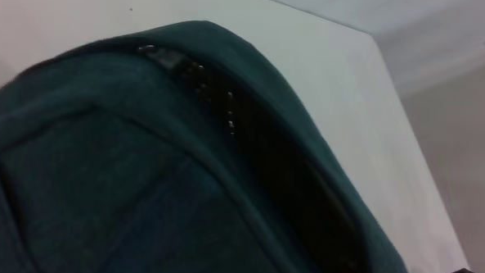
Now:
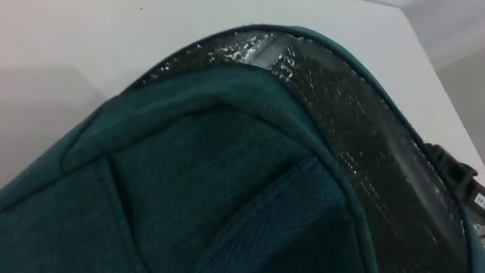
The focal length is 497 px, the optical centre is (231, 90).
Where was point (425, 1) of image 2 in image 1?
[396, 31]
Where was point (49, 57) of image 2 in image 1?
[39, 45]
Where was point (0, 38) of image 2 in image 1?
out of view
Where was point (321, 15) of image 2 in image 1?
[297, 34]
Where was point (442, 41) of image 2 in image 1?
[408, 71]
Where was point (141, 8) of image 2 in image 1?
[130, 9]
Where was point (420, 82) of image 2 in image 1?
[384, 107]
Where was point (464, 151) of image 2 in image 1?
[418, 175]
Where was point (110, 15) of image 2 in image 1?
[99, 12]
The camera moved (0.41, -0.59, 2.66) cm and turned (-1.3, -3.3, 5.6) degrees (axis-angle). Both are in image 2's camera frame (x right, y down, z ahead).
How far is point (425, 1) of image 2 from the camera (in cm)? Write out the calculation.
Same point in image 1: (396, 31)
Lens distortion: small
Without the rotation = (396, 31) rotated by (1.3, 3.3, -5.6) degrees = (422, 1)
Disparity in x = 422 - 425 = -3 px, too small to triangulate
Depth by eye ≈ 90.7 cm
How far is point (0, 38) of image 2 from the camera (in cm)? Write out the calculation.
Same point in image 1: out of view, so can't triangulate
Depth by eye ≈ 32.2 cm
